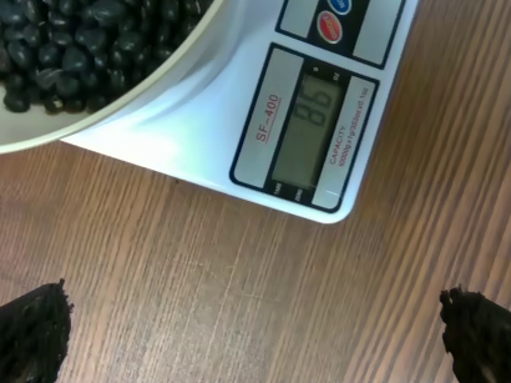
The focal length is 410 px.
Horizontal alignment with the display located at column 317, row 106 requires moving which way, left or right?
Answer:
right
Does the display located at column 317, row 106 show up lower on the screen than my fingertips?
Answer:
no
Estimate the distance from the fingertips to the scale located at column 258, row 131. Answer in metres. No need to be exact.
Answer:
0.11 metres
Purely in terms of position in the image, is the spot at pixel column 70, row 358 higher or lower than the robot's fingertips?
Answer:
lower
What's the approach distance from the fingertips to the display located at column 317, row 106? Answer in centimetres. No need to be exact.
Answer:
11 centimetres
